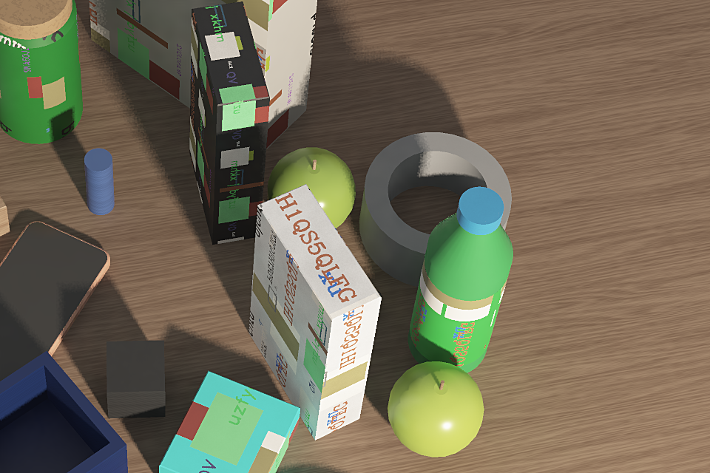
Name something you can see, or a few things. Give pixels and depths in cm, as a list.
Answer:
- bottle [461,283]: 130.6 cm
- box [227,120]: 132.5 cm

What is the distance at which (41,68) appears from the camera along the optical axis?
1409 millimetres

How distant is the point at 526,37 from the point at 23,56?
16.98 inches

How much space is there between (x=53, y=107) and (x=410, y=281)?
0.30 metres

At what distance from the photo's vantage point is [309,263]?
4.110 feet

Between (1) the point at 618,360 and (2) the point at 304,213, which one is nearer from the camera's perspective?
(2) the point at 304,213

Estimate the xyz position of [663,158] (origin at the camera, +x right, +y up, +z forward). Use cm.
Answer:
(24.6, 6.2, 153.7)

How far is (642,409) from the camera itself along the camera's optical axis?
141.4cm

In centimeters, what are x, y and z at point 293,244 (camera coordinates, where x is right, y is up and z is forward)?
(-4.0, -0.5, 126.0)

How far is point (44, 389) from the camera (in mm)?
1362

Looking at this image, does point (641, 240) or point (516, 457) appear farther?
point (641, 240)

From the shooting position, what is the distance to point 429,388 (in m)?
1.34

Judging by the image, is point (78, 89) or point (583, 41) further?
point (583, 41)

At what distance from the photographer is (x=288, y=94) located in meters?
1.48

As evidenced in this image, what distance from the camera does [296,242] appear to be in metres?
1.26

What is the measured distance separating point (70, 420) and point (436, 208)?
1.092 ft

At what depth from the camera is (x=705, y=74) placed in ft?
5.20

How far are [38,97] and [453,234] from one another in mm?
351
